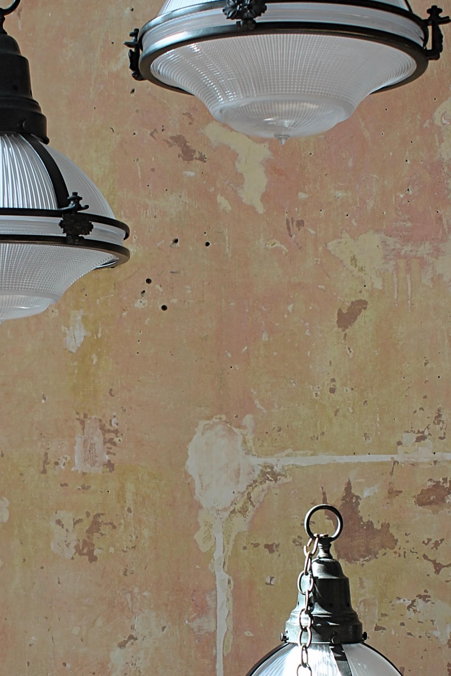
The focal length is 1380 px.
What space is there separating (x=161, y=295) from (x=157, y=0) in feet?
2.61

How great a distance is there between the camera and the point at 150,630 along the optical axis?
12.1 feet

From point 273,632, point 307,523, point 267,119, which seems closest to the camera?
point 267,119

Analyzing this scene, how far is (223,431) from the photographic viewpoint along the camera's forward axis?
3719mm

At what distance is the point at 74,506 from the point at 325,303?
0.87 metres

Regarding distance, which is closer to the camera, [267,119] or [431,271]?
[267,119]

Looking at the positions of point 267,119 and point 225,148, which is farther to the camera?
point 225,148

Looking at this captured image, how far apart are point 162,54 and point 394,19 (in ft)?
1.01

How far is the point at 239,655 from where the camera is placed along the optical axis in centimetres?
366

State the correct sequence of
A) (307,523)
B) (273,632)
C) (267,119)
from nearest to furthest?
(267,119) → (307,523) → (273,632)

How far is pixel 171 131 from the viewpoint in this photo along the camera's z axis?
3.83 m

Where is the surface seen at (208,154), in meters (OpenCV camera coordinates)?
(-0.05, -0.49, 3.80)

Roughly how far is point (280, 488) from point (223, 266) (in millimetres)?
618

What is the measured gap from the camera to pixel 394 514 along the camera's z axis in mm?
3645

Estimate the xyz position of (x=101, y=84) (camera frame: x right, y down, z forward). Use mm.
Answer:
(-341, -688, 3854)

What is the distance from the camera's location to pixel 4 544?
12.4 ft

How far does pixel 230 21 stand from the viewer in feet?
5.97

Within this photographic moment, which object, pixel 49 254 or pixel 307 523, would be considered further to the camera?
pixel 307 523

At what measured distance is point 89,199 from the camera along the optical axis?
84.0 inches

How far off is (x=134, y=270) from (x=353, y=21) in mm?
2026

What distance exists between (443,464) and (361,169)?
0.81m

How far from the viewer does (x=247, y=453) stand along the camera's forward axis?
3.71 m

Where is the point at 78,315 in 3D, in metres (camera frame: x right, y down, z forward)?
(-0.40, -0.06, 3.81)
